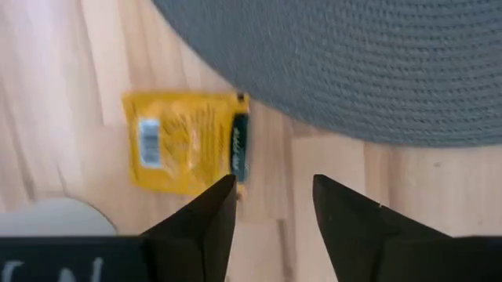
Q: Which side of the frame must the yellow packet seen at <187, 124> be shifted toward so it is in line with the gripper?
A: Right.
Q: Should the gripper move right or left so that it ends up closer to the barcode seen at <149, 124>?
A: Left.
